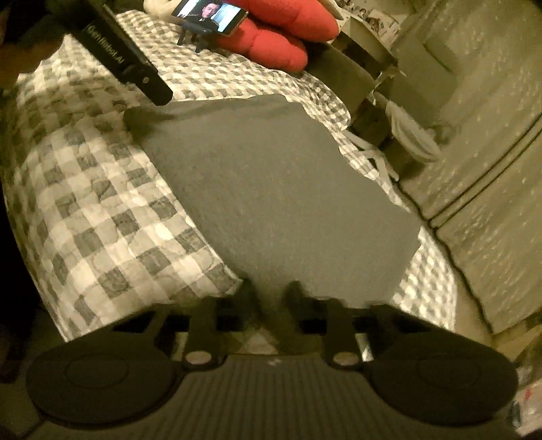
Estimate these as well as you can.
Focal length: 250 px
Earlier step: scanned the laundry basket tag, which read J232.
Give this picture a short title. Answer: Grey cloth on checked fabric
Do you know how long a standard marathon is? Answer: A standard marathon is about 42.2 kilometres long.
What depth does the camera see point (194,239) at? Use centimeters. Tell me briefly. Answer: Estimated at 17.3 cm.
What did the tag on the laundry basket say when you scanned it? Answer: The laundry basket tag read J232.
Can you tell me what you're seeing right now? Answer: I see a piece of fabric lying on a checked covering, with my dark gripper blurred in the foreground, part of a hand at the upper left, and something red and a phone-like device at the back.
How far from the camera would you say the point at (159,92) is? Use centimeters. Tell me briefly. Answer: Looks like 16.9 cm.
Out of point (349,283) and point (245,141), which one is the farther away? Answer in a sentence. Answer: I'd go with point (245,141).
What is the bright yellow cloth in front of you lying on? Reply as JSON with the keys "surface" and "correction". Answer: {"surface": "a checked fabric covering", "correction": "the cloth is dark grey, not bright yellow"}
